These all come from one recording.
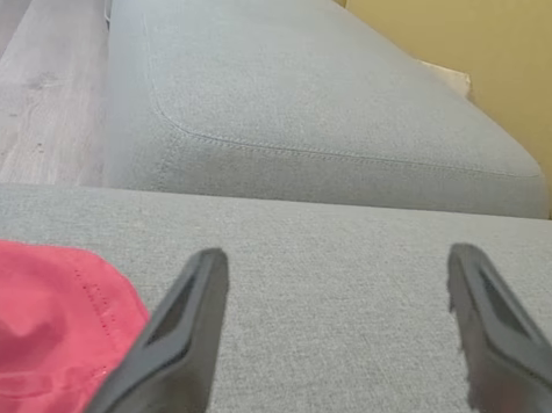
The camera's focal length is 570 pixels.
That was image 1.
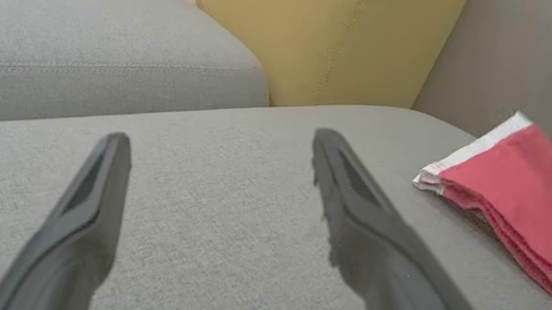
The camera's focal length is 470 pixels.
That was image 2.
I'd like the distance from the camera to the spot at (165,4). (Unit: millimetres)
775mm
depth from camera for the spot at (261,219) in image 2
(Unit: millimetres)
318mm
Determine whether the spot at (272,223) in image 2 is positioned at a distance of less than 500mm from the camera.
yes
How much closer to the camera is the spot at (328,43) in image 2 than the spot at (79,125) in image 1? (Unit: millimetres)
557mm
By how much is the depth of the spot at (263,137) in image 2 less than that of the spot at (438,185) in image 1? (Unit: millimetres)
238mm
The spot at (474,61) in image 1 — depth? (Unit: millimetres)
1016mm
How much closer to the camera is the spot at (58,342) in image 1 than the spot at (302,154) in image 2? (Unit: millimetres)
182mm
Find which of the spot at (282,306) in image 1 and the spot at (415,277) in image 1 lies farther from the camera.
the spot at (415,277) in image 1
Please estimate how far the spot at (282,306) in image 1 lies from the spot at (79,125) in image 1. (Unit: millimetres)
1119mm
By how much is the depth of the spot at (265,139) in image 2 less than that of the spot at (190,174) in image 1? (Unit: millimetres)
162mm
